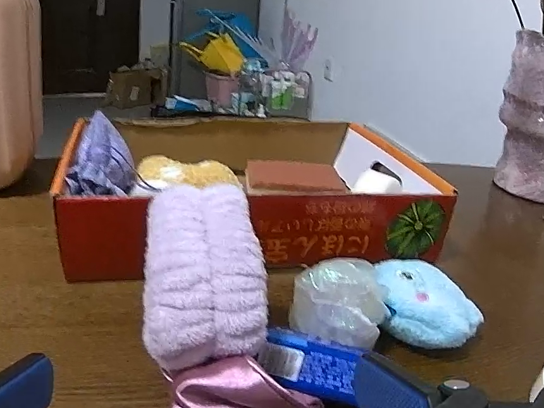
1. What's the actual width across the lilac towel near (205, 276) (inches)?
2.1
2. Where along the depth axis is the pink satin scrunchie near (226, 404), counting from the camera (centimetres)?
19.8
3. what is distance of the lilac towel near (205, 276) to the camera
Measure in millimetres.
205
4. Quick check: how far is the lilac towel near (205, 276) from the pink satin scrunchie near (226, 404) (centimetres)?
5.7
